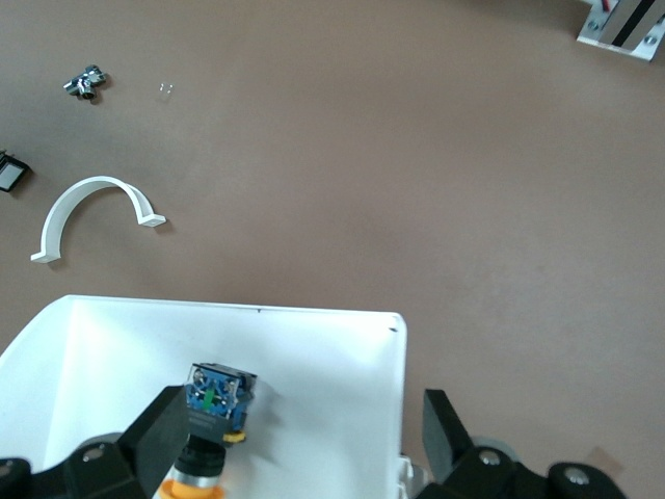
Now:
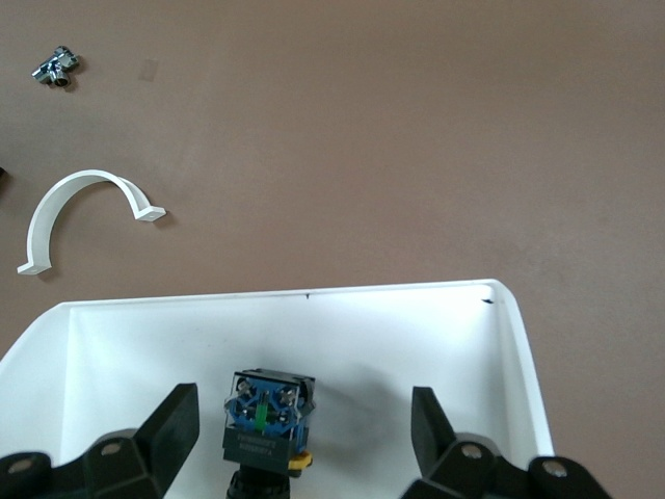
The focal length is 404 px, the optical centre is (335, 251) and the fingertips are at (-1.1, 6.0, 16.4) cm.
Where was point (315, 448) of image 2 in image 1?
[251, 429]
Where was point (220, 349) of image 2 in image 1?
[188, 345]
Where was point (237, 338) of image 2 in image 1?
[202, 337]
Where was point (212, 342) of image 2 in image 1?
[182, 339]
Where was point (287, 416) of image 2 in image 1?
[227, 400]
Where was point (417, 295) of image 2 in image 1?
[340, 319]
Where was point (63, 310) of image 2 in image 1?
[68, 301]
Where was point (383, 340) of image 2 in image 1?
[311, 351]
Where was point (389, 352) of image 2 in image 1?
[314, 361]
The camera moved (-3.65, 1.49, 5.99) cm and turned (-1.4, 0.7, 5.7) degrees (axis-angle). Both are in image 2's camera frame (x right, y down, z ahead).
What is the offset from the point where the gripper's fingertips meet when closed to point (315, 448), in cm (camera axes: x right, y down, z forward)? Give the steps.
Same point in image 1: (251, 429)
Lens distortion: small
Corrected for the turn = (251, 429) rotated by (1.4, -0.7, -5.7) degrees = (264, 425)
Parallax in x = 264 - 315 = -51 px
Pixels from centre = 264 - 335 = -71 px
Depth = (focal length * move right - pixels from centre * move ahead) / parallax = (404 * (-3.65) - (-71) * 5.99) / (-51) = (-1474.6 - (-425.29)) / (-51) = -1049.31 / (-51) = 20.6 cm
Right of the camera ~ -1.0 cm
Down from the camera ~ 10.2 cm
From the fingertips = (right, down, depth) - fingertips = (-1.0, 10.2, 20.6) - (-1.1, 6.0, 16.4) = (0.1, 4.2, 4.2) cm
Between the fingers? no
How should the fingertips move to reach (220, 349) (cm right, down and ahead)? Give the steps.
Same point in image 1: (188, 345)
Lens distortion: small
Corrected for the turn = (188, 345) rotated by (1.4, -0.7, -5.7) degrees = (193, 349)
Parallax in x = 193 - 220 = -27 px
Pixels from centre = 193 - 335 = -142 px
Depth = (focal length * move right - pixels from centre * move ahead) / parallax = (404 * (-3.65) - (-142) * 5.99) / (-27) = (-1474.6 - (-850.58)) / (-27) = -624.02 / (-27) = 23.1 cm
Right of the camera = (x - centre x) * depth / focal length = (220 - 335) * 23.1 / 404 = -6.6 cm
Down from the camera = (y - centre y) * depth / focal length = (349 - 251) * 23.1 / 404 = 5.6 cm
From the fingertips = (right, down, depth) - fingertips = (-6.6, 5.6, 23.1) - (-1.1, 6.0, 16.4) = (-5.5, -0.4, 6.7) cm
Between the fingers? no
